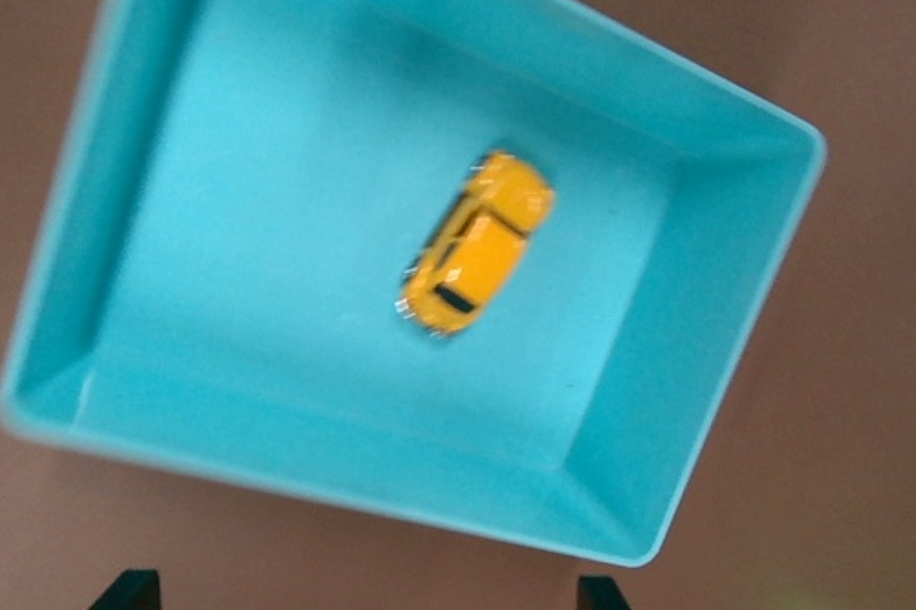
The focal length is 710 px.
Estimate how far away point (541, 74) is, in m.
0.402
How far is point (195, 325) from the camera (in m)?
0.390
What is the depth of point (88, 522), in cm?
39.9
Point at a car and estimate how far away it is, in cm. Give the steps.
Pixel: (473, 253)
Edges: (423, 327), (529, 165)
Apparent size = √((529 − 423)² + (327 − 165)²) = 194 px
Physical size ≈ 10.9 cm
Distance from the camera = focal length × physical size / apparent size = 710 × 10.9 / 194 = 39.9 cm
